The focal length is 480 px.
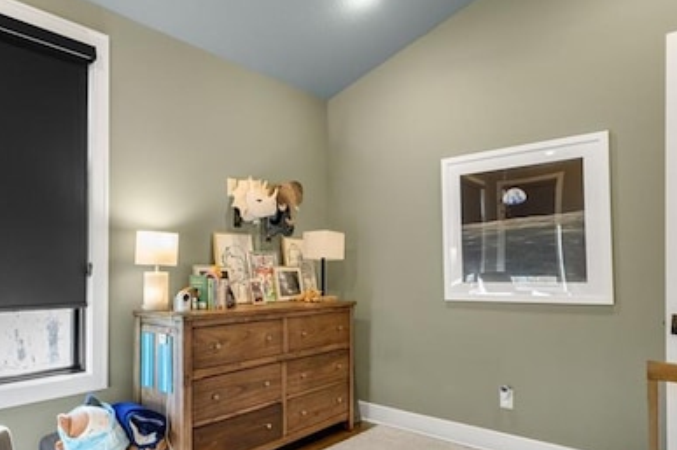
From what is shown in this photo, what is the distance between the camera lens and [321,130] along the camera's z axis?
4.01m

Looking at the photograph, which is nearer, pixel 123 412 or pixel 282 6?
pixel 123 412

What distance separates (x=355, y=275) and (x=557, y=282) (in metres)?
1.40

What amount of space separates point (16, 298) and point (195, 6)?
1.84m

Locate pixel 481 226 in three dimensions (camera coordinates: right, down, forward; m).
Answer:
(0.88, 0.03, 3.18)

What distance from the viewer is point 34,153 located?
2205mm

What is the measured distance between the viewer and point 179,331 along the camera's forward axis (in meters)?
2.27

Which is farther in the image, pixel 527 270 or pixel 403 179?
pixel 403 179

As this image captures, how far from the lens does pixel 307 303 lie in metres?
3.14

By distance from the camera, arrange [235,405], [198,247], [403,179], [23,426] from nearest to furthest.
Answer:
[23,426]
[235,405]
[198,247]
[403,179]

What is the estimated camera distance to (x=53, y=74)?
7.63ft

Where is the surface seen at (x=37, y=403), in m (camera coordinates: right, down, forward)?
(-1.47, 0.87, 2.12)

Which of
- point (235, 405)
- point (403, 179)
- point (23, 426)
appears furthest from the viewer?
point (403, 179)

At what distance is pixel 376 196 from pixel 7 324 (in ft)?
8.26

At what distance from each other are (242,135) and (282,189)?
458mm

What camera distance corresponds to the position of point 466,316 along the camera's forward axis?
10.5 ft

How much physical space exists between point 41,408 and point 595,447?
9.65 feet

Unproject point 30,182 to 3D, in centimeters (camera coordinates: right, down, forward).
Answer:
(-146, -20, 217)

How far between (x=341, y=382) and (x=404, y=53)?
2356mm

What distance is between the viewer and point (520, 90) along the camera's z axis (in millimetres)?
3159

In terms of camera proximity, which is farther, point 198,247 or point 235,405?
point 198,247

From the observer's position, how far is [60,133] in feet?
7.61

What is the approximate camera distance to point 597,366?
2.76 metres
